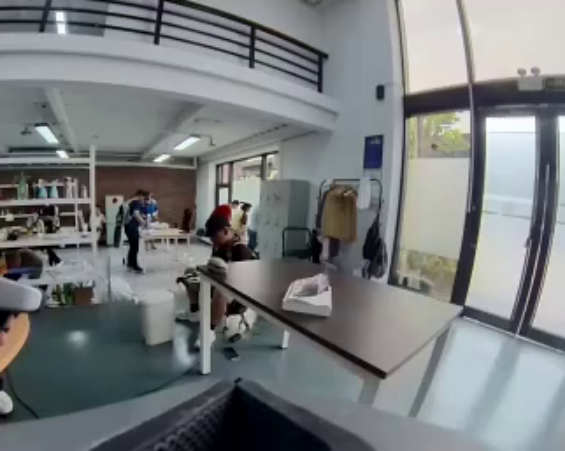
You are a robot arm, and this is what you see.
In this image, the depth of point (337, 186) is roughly 379 centimeters.
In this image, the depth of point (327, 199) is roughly 376 centimeters.
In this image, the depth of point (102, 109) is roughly 362 centimeters.
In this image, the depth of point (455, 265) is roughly 309 centimeters.
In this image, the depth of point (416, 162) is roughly 350 centimeters.
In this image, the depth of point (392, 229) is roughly 361 centimeters.
